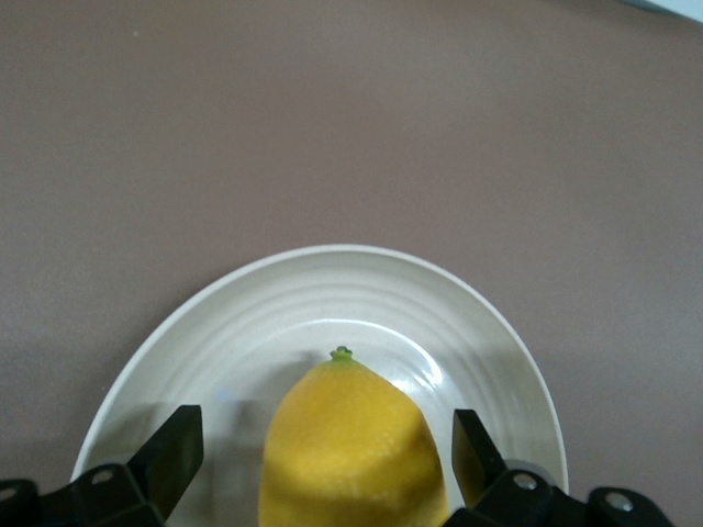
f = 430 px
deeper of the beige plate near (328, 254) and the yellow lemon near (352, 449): The beige plate
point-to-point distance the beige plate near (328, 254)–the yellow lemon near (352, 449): 0.08 m
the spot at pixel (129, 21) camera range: 0.19 m
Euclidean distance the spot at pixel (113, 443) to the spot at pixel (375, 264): 0.11 m
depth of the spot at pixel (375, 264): 0.18 m
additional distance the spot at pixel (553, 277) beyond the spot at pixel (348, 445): 0.12 m
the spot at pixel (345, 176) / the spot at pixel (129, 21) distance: 0.12 m
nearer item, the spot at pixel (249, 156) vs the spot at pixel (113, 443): The spot at pixel (113, 443)
